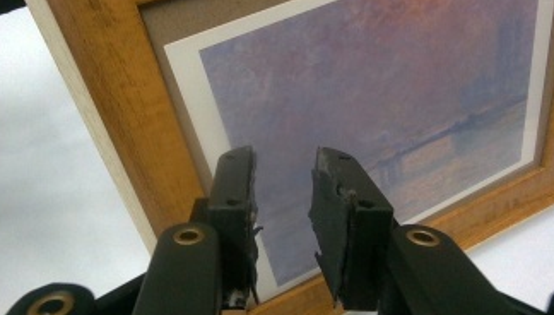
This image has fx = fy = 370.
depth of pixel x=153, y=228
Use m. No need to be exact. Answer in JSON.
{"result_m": 0.12}

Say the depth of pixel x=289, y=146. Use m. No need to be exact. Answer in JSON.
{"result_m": 0.15}

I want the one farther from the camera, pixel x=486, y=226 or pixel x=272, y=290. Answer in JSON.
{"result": "pixel x=486, y=226"}

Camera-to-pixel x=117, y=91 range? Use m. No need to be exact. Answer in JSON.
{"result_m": 0.09}

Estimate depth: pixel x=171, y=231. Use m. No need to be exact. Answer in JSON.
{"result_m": 0.07}

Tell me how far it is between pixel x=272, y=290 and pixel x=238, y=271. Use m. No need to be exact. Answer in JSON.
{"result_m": 0.11}

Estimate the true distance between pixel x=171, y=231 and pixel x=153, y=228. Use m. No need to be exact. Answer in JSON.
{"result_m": 0.05}

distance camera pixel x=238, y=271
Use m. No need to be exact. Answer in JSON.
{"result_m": 0.08}

